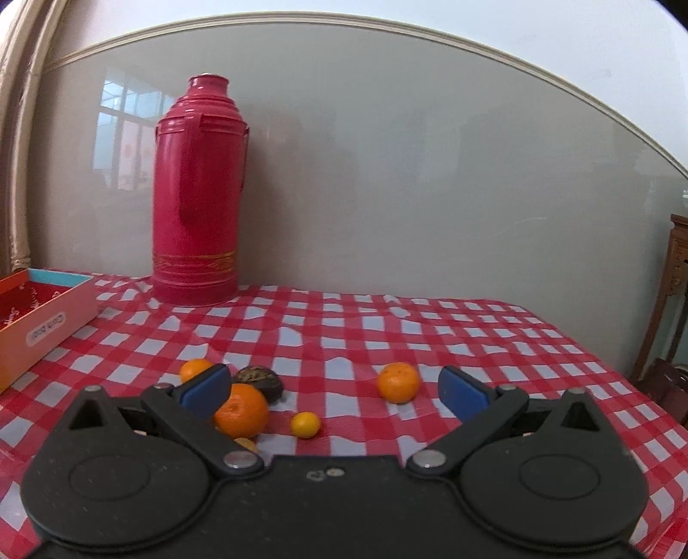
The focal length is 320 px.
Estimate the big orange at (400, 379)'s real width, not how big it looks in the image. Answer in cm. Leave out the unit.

4.0

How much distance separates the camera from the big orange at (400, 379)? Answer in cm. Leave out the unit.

27.4

